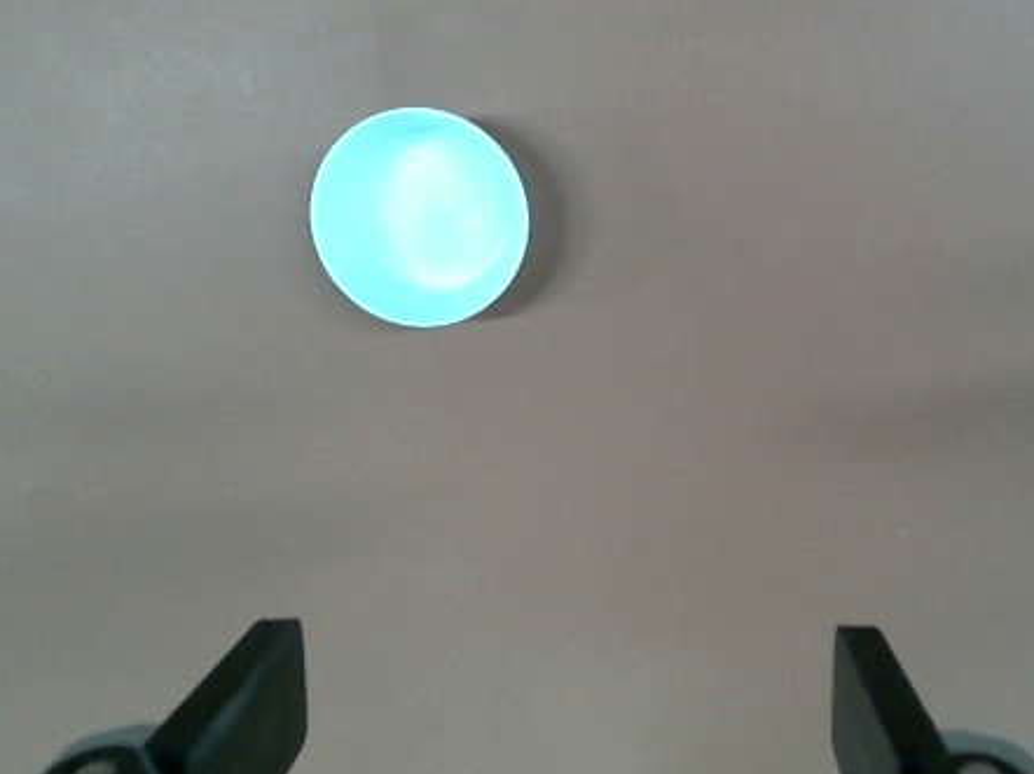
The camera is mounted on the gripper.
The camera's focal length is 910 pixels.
Measure the width of the light blue bowl located at (415, 202) from the image.
1: 18.2 centimeters
2: 12.2 centimeters
Answer:
2
